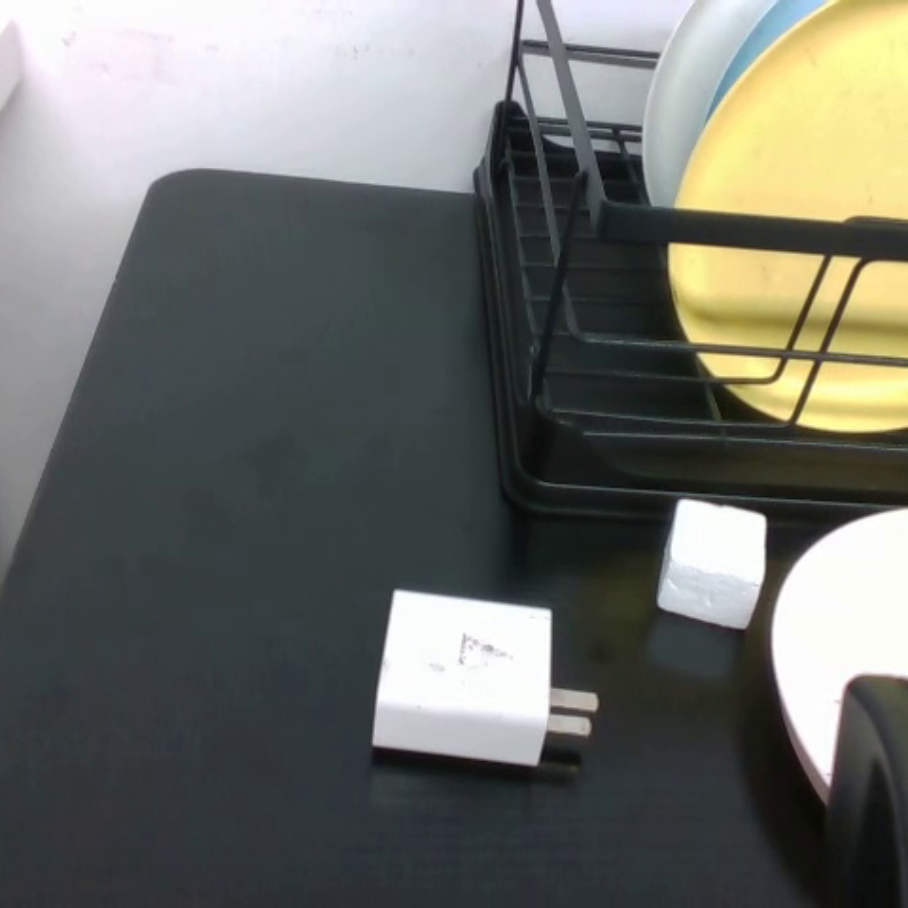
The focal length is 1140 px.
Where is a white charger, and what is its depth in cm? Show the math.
Position in the image: (462, 691)
Edges: (382, 667), (594, 695)
Span in pixels = √((594 − 382)² + (695 − 667)²) = 214 px
True span ≈ 6.9 cm
Distance = focal length × true span ÷ span in pixels = 1140 × 6.9 ÷ 214 = 36.8 cm
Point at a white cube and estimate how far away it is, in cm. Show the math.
Position in the image: (714, 562)
Edges: (700, 620), (728, 508)
Span in pixels = √((728 − 700)² + (620 − 508)²) = 115 px
True span ≈ 4.4 cm
Distance = focal length × true span ÷ span in pixels = 1140 × 4.4 ÷ 115 = 43.6 cm
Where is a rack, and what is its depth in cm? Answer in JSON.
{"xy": [617, 426], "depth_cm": 48.7}
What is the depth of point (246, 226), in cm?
61.8
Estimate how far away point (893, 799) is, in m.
0.09
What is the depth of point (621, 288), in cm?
60.1
